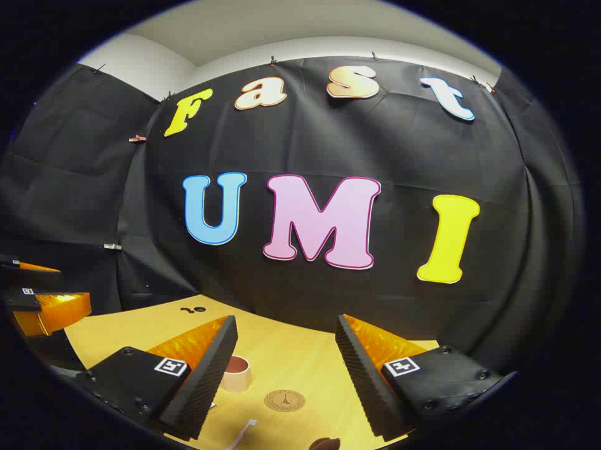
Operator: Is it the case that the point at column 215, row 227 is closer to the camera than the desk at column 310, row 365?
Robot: no
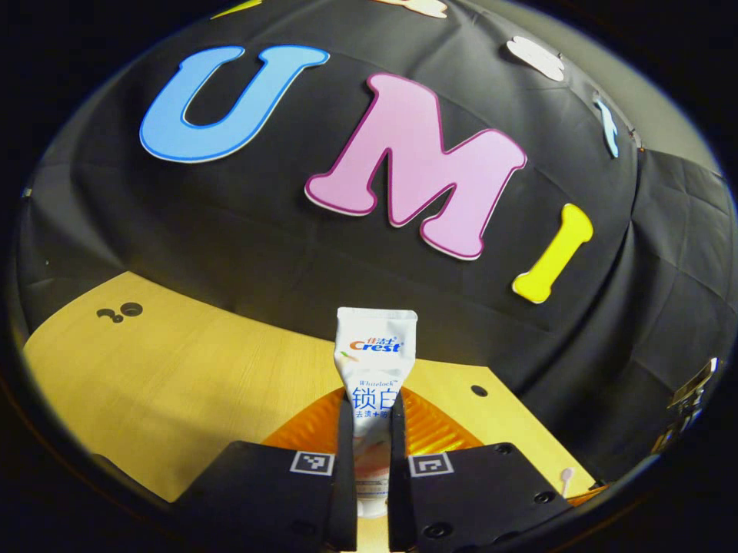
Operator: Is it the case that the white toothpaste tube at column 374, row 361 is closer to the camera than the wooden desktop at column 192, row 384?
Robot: yes
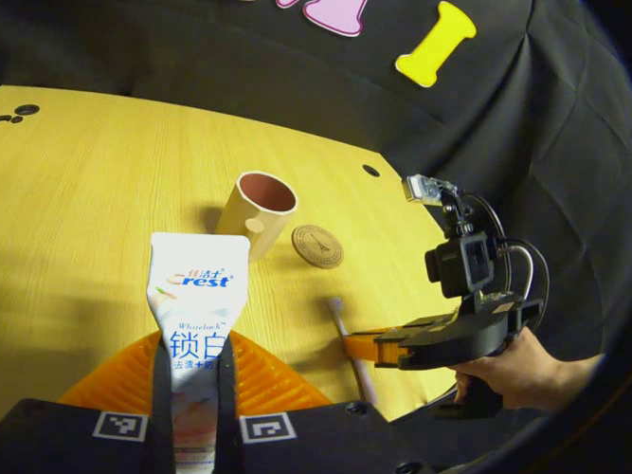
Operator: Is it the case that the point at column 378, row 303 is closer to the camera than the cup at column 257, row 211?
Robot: no
